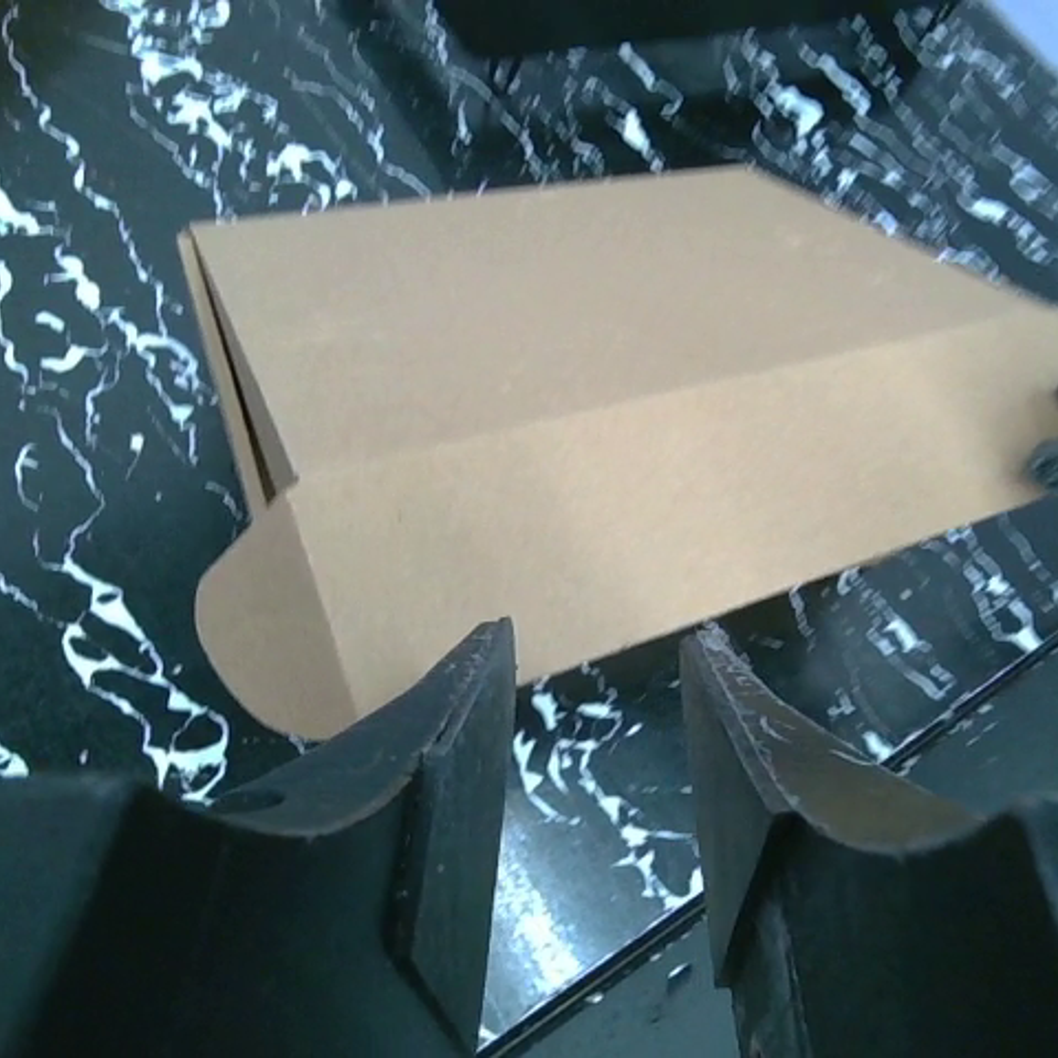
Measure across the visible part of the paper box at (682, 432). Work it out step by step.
True size ≈ 26.6 cm
Edges: (243, 482), (1052, 391)
Size in the image = √((1052 − 243)² + (482 − 391)²) = 814 px
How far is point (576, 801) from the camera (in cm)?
32.2
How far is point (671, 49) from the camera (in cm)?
53.9
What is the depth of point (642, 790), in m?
0.330
